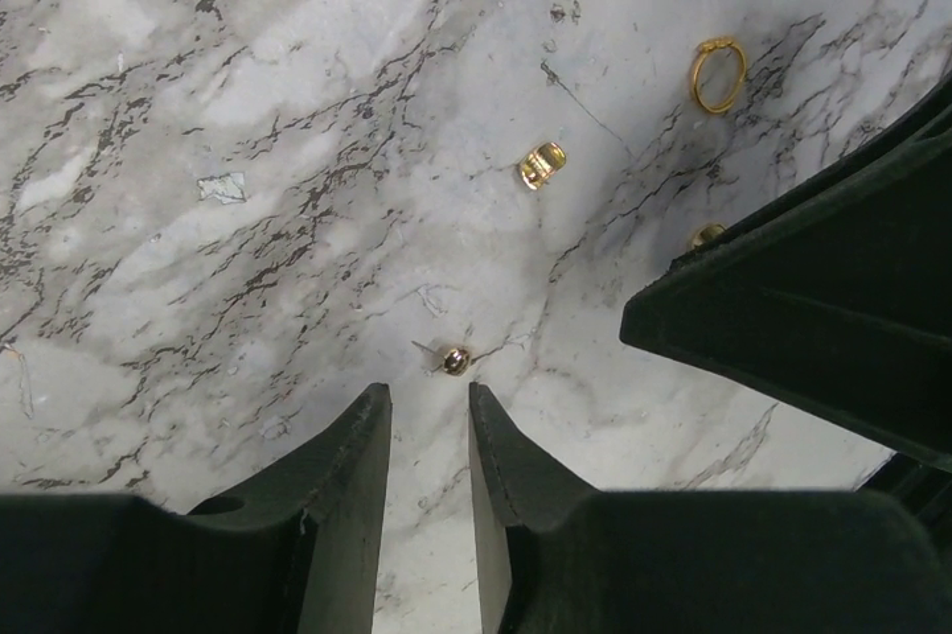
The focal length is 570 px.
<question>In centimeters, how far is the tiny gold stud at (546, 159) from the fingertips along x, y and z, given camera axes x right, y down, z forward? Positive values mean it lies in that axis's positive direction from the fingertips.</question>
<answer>(3.5, -6.9, 2.3)</answer>
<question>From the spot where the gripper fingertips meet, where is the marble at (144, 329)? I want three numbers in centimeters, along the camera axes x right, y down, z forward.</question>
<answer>(-7.4, -1.7, 0.0)</answer>
